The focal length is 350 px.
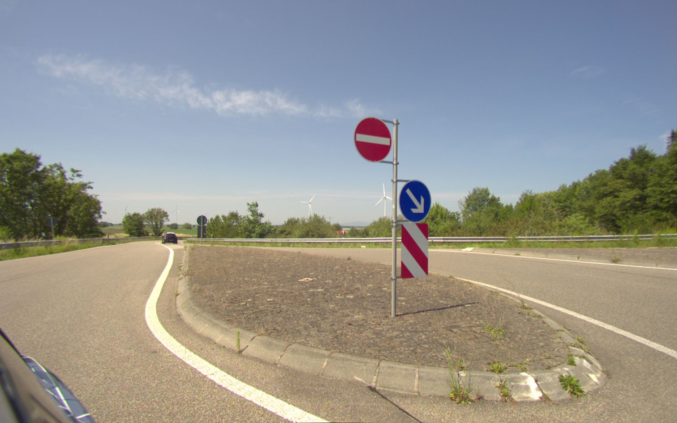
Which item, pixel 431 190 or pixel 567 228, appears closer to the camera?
pixel 431 190

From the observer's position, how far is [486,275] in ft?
29.0

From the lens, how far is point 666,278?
26.1 ft

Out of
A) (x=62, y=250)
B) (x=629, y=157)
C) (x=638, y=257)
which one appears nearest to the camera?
(x=638, y=257)

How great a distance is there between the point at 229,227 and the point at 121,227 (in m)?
37.2

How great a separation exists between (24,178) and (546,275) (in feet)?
122

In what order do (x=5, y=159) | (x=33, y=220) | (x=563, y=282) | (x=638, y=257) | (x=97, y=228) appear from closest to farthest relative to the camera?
(x=563, y=282)
(x=638, y=257)
(x=5, y=159)
(x=33, y=220)
(x=97, y=228)

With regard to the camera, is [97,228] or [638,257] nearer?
[638,257]

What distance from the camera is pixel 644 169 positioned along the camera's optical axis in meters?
28.5

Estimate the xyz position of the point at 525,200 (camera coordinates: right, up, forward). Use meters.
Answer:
(31.52, 1.65, 57.77)

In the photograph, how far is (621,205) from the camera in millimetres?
27769

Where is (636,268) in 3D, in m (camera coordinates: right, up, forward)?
(8.37, -1.54, 9.70)

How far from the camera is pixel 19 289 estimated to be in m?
7.78

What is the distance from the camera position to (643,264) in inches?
401

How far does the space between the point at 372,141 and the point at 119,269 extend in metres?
10.3

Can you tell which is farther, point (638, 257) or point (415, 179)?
point (638, 257)

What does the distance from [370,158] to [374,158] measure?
6 cm

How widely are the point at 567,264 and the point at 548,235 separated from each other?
14097 mm

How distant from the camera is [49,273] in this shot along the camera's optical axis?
34.2ft

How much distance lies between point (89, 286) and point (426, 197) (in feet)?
25.7

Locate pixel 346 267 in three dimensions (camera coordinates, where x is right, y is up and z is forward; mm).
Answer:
(352, -1461, 9203)

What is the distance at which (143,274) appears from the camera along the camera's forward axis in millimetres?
10091

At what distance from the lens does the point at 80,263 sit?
13.3m
